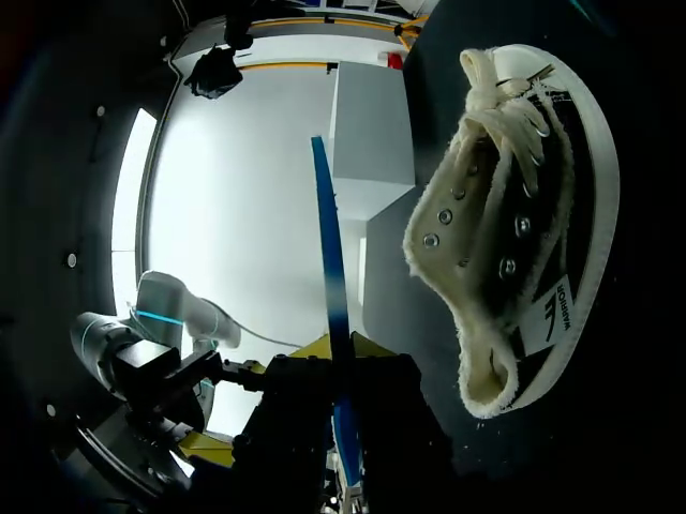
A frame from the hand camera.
Could you tell me how far apart the point at (218, 94) and the shoe at pixel (515, 236) really are (centimetres)?
Answer:
166.3 centimeters
does the shoe at pixel (515, 236) exceed 2.8 centimeters in distance from the camera
Answer yes or no.
Answer:
yes
The point at (441, 229) to the point at (428, 175), how far (centimetres)?
Answer:
21.6 centimeters
I'd like the distance from the camera to the point at (218, 94). (Unit: centimetres)
Answer:
102.5 centimeters
How far apart are the point at (192, 145) and the point at (152, 239) in real space, point to point (centimetres)?
Answer:
90.7 centimeters
Report the depth value at the point at (192, 145). (Unit: centimetres)
Answer:
146.2 centimeters
